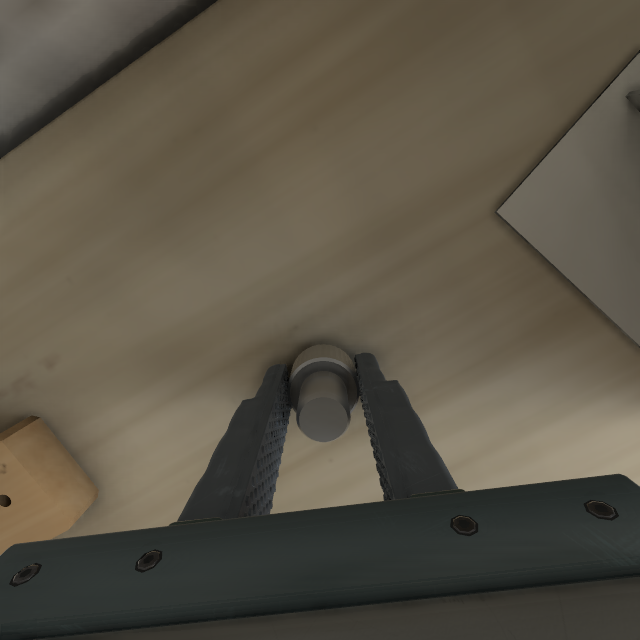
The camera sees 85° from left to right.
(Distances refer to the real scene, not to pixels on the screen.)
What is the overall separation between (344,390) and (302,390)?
2.1 cm

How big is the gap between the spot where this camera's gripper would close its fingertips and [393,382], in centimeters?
5.9

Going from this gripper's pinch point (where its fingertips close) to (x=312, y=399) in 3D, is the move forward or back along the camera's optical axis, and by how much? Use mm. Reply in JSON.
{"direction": "back", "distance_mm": 49}

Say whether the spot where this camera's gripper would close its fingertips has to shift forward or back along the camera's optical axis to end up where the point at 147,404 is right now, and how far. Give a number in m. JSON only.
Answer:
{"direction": "forward", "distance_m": 0.020}

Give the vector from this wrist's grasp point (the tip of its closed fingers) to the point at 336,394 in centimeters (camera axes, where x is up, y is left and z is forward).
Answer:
(0.0, -0.6, -4.6)

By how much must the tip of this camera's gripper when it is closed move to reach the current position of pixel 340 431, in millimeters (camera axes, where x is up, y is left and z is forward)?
(-17, -7, -46)

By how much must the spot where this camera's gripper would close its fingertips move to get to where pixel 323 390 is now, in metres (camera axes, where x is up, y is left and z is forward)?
(0.002, 0.000, -0.045)

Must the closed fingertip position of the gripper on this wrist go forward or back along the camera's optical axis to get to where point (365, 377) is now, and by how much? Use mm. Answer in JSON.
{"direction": "back", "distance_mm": 40}

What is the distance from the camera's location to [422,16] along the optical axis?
178 mm

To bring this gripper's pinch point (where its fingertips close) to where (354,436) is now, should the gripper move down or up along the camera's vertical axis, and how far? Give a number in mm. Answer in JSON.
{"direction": "down", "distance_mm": 42}

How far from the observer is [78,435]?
0.755 ft

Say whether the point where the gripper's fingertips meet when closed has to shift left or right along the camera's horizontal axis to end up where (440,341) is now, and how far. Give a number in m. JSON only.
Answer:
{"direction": "right", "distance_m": 0.072}

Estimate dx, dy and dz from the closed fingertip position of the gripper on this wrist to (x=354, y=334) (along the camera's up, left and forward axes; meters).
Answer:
(0.025, -0.019, 0.008)

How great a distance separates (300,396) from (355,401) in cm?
3.5

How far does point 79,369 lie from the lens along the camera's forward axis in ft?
0.724

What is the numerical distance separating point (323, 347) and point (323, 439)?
0.188 feet

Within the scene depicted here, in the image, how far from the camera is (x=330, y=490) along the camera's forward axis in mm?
237

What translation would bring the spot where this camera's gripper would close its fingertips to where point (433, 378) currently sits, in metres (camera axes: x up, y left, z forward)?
(-0.003, -0.069, 0.013)

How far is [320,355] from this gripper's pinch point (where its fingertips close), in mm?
23

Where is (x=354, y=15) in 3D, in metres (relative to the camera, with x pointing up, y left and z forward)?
(0.155, -0.018, 0.178)
